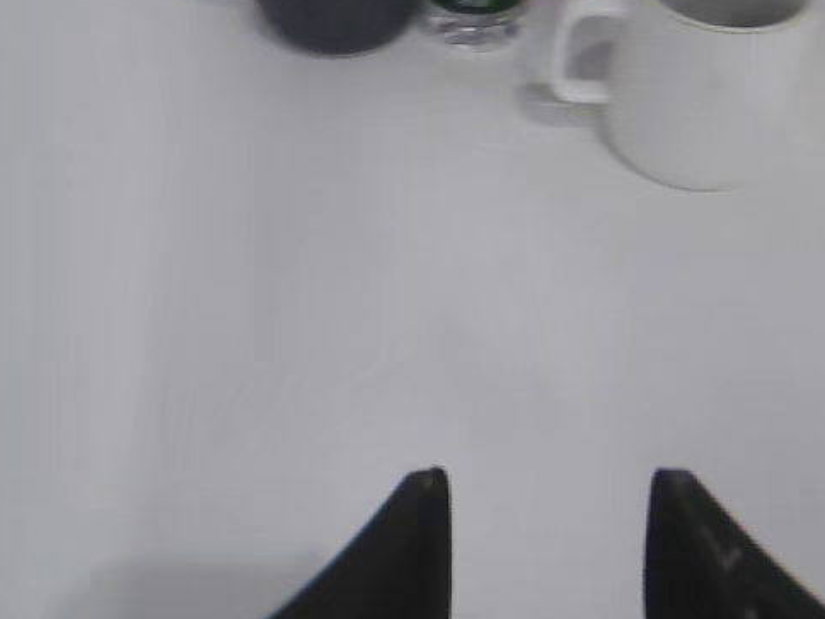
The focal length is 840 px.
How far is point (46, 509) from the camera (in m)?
0.294
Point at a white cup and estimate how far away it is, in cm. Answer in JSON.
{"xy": [708, 53], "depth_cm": 34.5}
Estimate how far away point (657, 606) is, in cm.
10.8
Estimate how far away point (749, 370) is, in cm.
33.8
